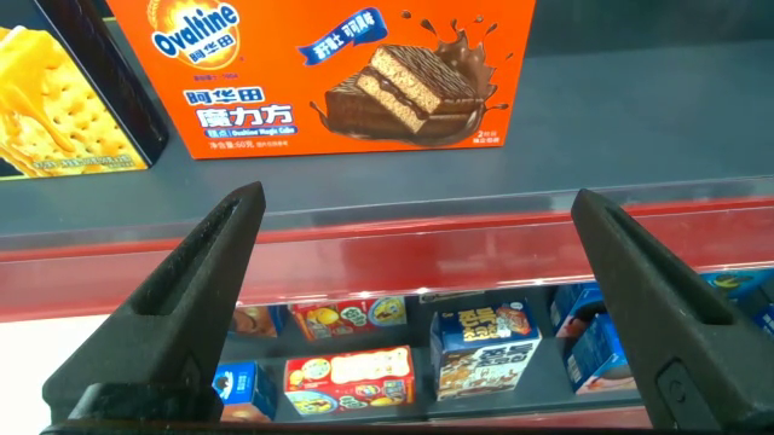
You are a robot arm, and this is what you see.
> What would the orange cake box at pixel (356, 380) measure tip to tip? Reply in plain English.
Based on the photo, the length of the orange cake box at pixel (356, 380) is estimated at 14.0 centimetres.
